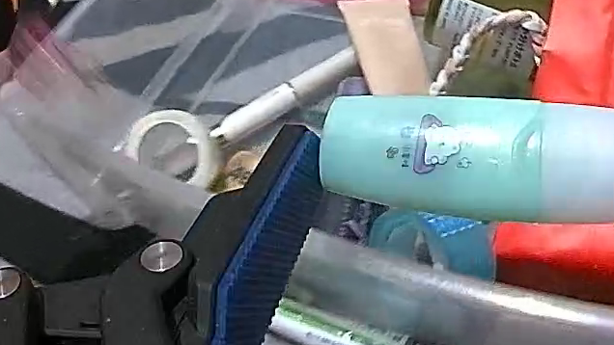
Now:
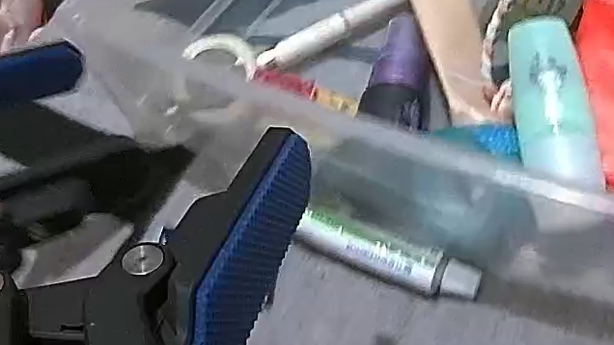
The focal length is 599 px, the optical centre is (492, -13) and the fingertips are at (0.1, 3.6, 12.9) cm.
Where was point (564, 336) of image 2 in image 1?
out of view
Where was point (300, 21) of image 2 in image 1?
[250, 87]
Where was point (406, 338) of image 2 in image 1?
out of view
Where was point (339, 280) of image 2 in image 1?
out of view
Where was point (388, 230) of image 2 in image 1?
[349, 317]
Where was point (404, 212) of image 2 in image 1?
[367, 295]
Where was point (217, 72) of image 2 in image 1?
[168, 150]
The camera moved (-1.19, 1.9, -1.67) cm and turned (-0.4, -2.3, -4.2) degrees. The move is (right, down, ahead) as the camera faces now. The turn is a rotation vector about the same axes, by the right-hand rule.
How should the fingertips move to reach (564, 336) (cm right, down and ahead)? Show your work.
In image 1: out of view, so can't triangulate
Estimated depth ~ 16.5 cm
Right of the camera ~ 2.3 cm
Down from the camera ~ 11.1 cm
Offset = (right, down, depth) - fingertips = (2.3, 11.1, 16.5) - (0.1, 3.6, 12.9) = (2.2, 7.5, 3.6) cm
Between the fingers? no
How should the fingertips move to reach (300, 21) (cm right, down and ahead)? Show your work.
In image 1: (250, 87)
Lens distortion: too large to triangulate
Estimated depth ~ 28.5 cm
Right of the camera ~ -9.5 cm
Down from the camera ~ 1.7 cm
Offset = (right, down, depth) - fingertips = (-9.5, 1.7, 28.5) - (0.1, 3.6, 12.9) = (-9.6, -1.9, 15.6) cm
Between the fingers? no
